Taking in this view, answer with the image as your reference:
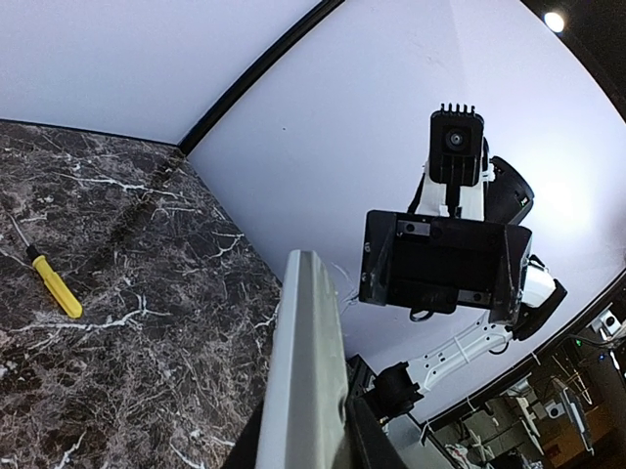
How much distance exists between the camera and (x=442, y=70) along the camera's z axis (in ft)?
2.230

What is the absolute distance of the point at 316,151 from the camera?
789mm

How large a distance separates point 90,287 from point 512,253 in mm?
427

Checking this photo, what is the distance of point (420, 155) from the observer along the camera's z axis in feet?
2.358

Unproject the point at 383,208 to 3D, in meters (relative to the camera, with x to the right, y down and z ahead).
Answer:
(0.181, -0.063, 0.755)

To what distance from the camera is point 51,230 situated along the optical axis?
1.142 feet

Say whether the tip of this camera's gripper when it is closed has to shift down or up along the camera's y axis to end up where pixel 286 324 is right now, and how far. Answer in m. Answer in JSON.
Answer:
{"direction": "up", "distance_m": 0.027}

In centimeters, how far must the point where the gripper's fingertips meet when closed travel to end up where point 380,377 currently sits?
53.0

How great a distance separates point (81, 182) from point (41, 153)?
3.33 inches

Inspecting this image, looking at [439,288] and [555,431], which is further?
[555,431]

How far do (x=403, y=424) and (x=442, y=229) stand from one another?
2.297ft

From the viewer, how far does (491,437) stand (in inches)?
129.66

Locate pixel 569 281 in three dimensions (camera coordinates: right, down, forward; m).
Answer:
(0.637, 0.110, 0.628)

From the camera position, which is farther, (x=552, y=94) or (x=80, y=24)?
(x=552, y=94)

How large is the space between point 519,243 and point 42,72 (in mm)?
644

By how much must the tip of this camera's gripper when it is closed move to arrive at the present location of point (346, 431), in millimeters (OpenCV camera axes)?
(8, -6, -20)

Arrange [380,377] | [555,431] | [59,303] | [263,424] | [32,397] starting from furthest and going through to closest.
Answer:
[555,431]
[380,377]
[59,303]
[32,397]
[263,424]

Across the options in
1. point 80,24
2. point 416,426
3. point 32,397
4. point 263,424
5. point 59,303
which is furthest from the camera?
point 416,426

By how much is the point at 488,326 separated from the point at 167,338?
1.666 ft

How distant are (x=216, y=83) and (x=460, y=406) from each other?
1.033m

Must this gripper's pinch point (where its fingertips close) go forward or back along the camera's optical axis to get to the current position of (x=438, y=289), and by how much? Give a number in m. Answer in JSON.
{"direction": "forward", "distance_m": 0.129}

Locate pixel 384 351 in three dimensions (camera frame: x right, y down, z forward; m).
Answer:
(0.201, 0.290, 0.796)

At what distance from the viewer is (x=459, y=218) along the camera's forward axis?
22.7 centimetres

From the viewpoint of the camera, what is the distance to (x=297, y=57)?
78.0 centimetres

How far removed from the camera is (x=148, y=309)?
16.08 inches

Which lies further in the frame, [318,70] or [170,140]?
[170,140]

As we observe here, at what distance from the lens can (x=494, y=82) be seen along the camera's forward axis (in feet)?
2.116
